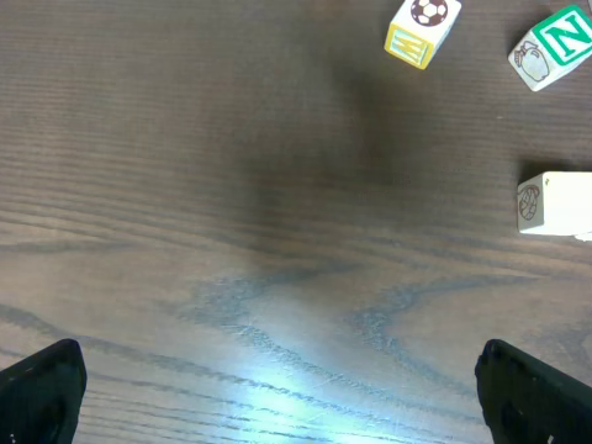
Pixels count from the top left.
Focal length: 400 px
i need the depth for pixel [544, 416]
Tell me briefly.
Seen from the camera, pixel [544, 416] lies at a depth of 2.8 inches.
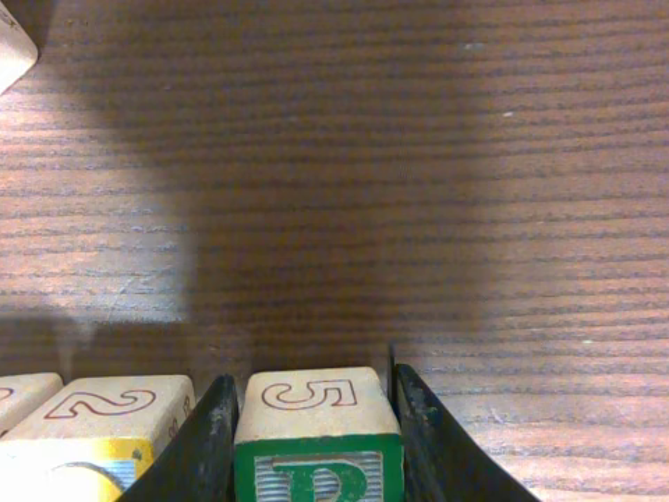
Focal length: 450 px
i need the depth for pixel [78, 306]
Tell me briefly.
Seen from the camera, pixel [78, 306] lies at a depth of 4.1 inches.
